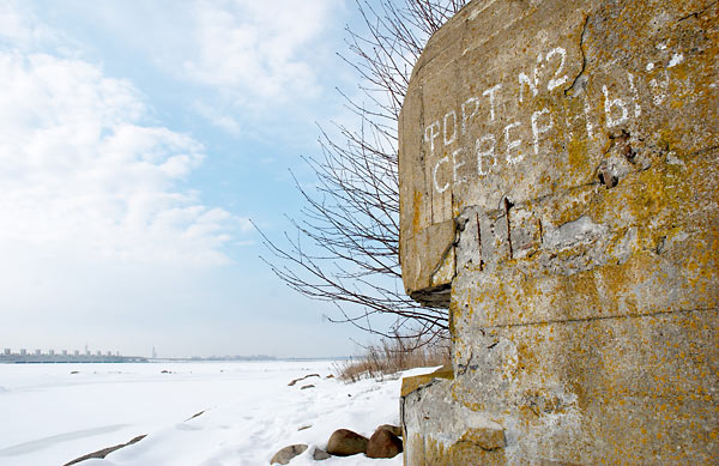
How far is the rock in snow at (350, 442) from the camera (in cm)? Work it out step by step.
Edges: (327, 442), (368, 442)
True size ~ 34.6 cm
Size in pixels = 368 - 327 = 41 px
Focal length ~ 480 px
Distance = focal length * true size / size in pixels = 480 * 34.6 / 41 = 405.1 cm
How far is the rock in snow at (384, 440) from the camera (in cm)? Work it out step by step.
Edges: (367, 446), (402, 446)
True size ~ 28.7 cm
Size in pixels = 402 - 367 = 35 px
Distance = focal length * true size / size in pixels = 480 * 28.7 / 35 = 393.6 cm
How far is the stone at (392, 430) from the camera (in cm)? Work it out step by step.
Edges: (378, 426), (402, 432)
True size ~ 21.5 cm
Size in pixels = sqrt((402 - 378)**2 + (432 - 426)**2) = 25 px
Distance = focal length * true size / size in pixels = 480 * 21.5 / 25 = 412.8 cm
